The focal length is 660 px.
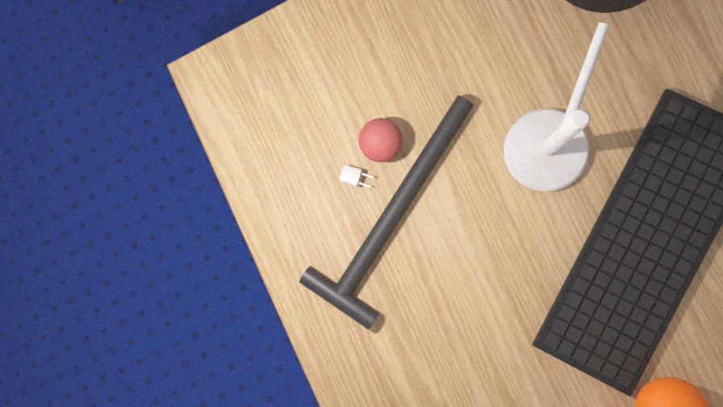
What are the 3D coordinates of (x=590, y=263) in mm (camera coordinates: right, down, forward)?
(282, 74, 815)

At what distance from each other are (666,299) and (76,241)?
4.540ft

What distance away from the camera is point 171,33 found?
1.638 m

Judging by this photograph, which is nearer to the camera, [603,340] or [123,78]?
[603,340]

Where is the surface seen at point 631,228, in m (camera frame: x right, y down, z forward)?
(0.330, 0.030, 0.809)

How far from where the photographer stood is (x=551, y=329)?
820 mm

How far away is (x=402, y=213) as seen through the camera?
850mm

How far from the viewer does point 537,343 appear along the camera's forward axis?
0.825 m

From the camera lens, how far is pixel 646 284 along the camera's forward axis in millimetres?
807

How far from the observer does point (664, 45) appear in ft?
2.710

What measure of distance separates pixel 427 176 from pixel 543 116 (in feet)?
0.537

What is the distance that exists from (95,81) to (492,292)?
1.244m

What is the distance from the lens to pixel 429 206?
34.03 inches

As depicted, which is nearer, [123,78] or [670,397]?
[670,397]

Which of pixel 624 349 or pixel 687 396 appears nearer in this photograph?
pixel 687 396

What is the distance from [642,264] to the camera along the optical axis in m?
0.806

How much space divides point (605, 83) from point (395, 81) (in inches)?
10.49

